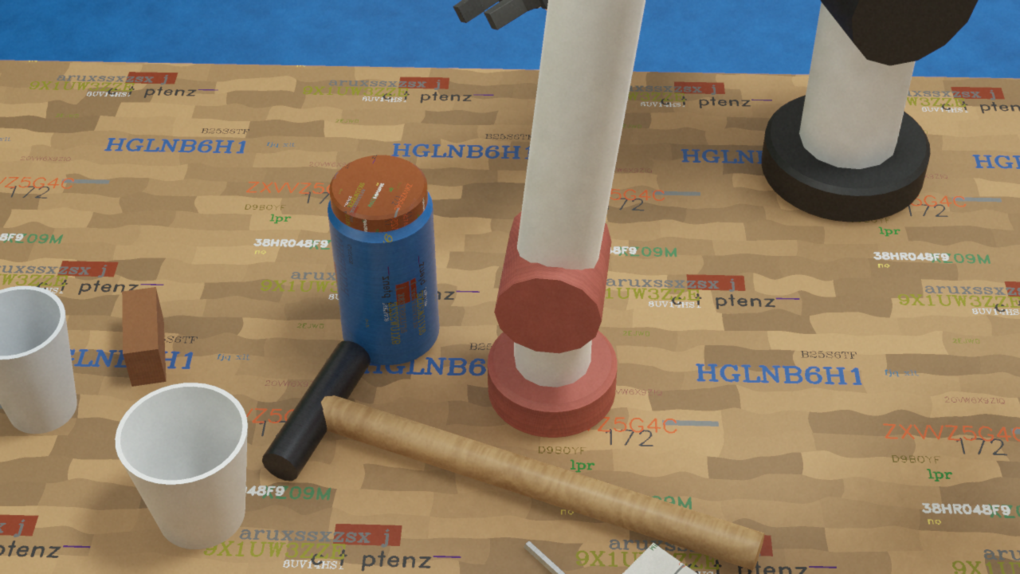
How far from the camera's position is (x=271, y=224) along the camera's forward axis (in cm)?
119.7

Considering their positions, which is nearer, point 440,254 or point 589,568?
point 589,568

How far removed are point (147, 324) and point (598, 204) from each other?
0.35 m

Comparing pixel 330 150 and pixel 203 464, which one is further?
pixel 330 150

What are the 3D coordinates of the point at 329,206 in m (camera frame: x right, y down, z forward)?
(-0.122, -0.054, 1.021)

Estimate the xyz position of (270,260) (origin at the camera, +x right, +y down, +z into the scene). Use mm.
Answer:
(-185, -21, 1169)

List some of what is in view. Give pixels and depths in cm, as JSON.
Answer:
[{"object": "block", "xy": [143, 336], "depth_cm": 106.5}, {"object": "hammer", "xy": [489, 465], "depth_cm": 99.7}]

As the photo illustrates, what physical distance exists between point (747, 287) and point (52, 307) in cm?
50.3

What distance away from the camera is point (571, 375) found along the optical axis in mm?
1025

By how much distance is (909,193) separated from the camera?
1.19 meters

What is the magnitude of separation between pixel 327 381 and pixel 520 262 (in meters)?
0.18

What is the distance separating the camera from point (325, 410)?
1030 millimetres

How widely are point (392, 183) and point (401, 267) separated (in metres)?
0.06

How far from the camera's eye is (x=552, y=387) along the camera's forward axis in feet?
3.38

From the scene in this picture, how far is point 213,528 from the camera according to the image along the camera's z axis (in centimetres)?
96.3

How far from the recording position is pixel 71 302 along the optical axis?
1.14 m

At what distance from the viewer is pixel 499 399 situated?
1.04 metres

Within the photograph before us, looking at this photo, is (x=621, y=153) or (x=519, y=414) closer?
(x=519, y=414)
